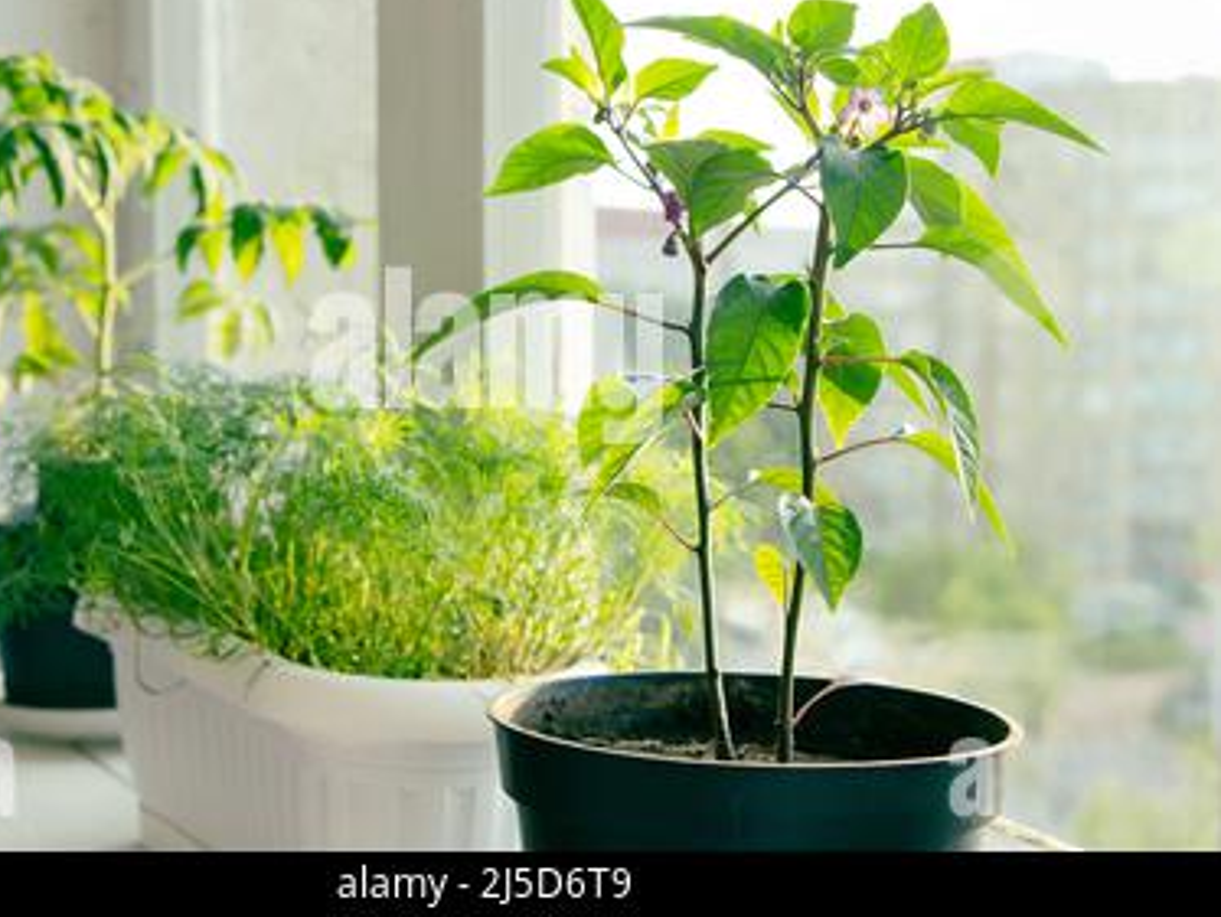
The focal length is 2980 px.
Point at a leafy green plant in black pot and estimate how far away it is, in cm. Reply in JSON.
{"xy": [804, 383], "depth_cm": 109.1}
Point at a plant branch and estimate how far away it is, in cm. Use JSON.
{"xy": [811, 481], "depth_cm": 109.2}
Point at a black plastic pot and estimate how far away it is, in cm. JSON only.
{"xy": [745, 804], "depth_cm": 104.2}
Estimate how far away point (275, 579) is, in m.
1.34
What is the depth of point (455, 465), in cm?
131.8
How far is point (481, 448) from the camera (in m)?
1.32
